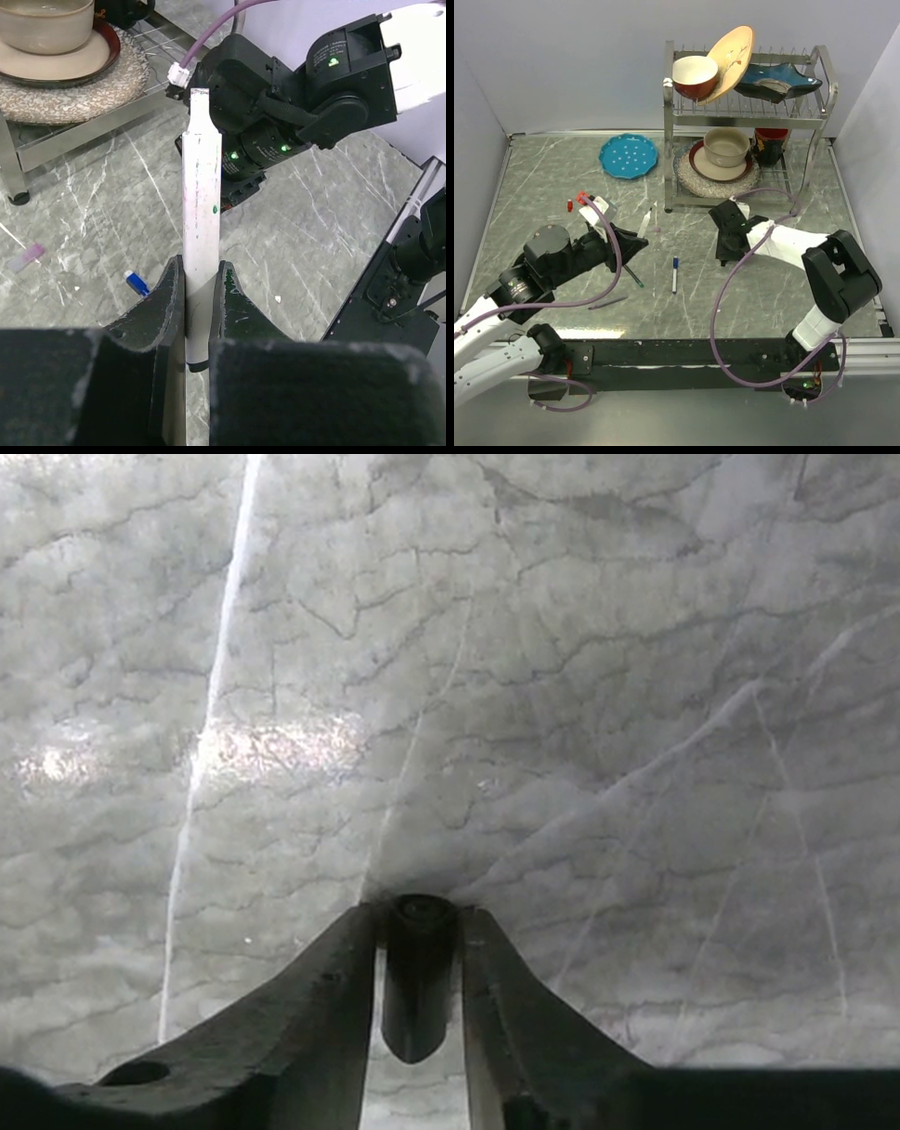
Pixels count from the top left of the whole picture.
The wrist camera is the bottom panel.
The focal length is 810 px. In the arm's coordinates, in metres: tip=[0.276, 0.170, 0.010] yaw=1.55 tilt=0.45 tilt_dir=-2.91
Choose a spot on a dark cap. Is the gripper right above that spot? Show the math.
Dark cap: pixel (418, 980)
Going straight down, the gripper lands at: (413, 928)
Offset right in the picture ≈ 0.001 m
Offset up in the picture ≈ -0.007 m
Picture right, in the arm's axes = (cos(yaw), sin(yaw)) = (cos(1.55), sin(1.55)) = (0.021, 1.000)
Picture up, in the arm's axes = (-sin(yaw), cos(yaw)) = (-1.000, 0.021)
Move = offset right × picture right + offset up × picture up = 0.001 × (0.021, 1.000) + (-0.007) × (-1.000, 0.021) = (0.007, 0.001) m
New position = tip + move = (0.276, 0.170) + (0.007, 0.001) = (0.283, 0.171) m
Length of the move = √(0.007² + 0.001²) = 0.007 m
Lined up (within 0.02 m)? 0.007 < 0.02, so yes
